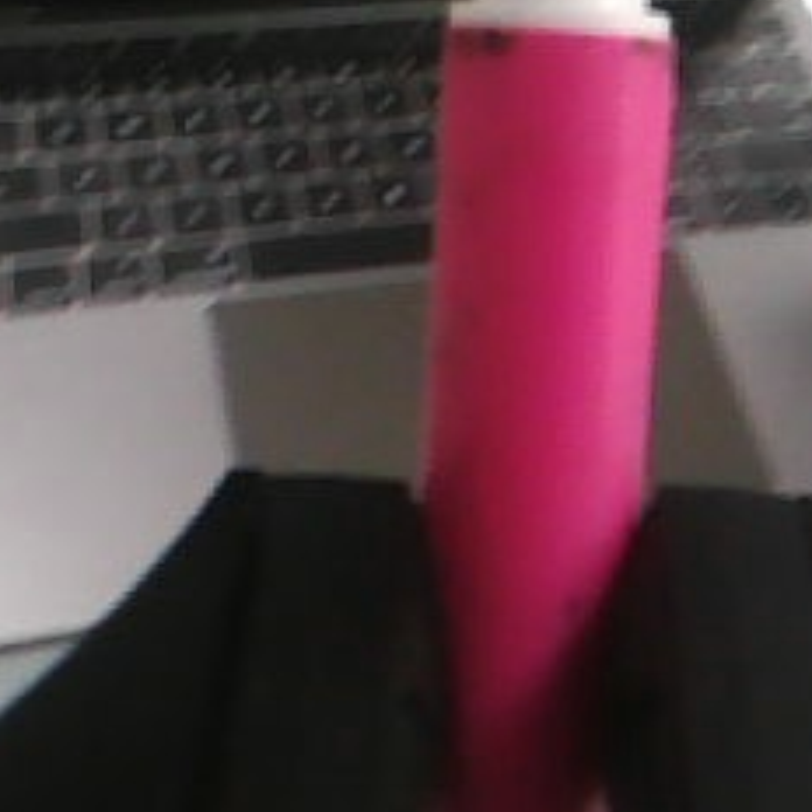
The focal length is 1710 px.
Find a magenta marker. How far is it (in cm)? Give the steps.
Location: (554, 54)
Edges: (431, 537), (623, 549)
Size in pixels = sqrt((623 - 431)^2 + (549 - 537)^2) = 192 px
Actual size ≈ 1.2 cm
Distance = focal length * actual size / size in pixels = 1710 * 1.2 / 192 = 10.7 cm
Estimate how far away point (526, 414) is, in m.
0.106
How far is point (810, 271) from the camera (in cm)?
50.4
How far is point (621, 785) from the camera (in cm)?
10.4
